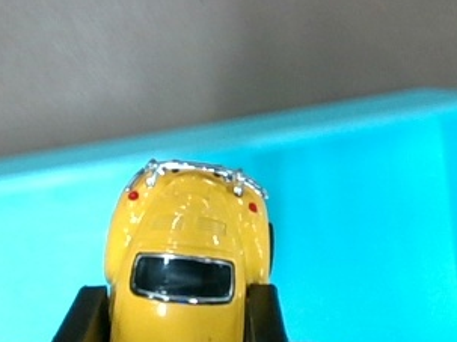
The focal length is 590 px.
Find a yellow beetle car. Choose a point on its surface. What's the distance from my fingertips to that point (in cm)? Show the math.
Where the fingertips would meet: pixel (176, 317), depth ~ 16.4 cm
Yellow beetle car: pixel (189, 237), depth ~ 14.8 cm
Forward = object depth - fingertip depth = 14.8 - 16.4 = -1.6 cm
Right of the fingertips ~ 0.4 cm
Down from the fingertips ~ -2.7 cm
Straight-line distance = sqrt(forward**2 + right**2 + down**2) = sqrt((-1.6)**2 + 0.4**2 + (-2.7)**2) = 3.2 cm
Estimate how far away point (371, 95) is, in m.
0.320
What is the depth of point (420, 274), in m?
0.336
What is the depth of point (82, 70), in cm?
31.1
